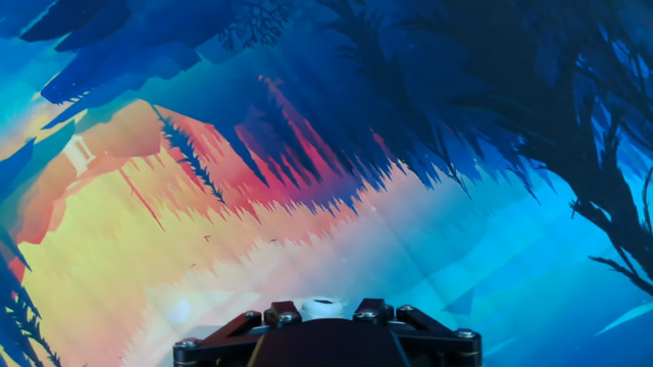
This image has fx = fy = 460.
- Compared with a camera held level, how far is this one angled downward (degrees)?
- 89°
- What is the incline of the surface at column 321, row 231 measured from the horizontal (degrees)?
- 0°
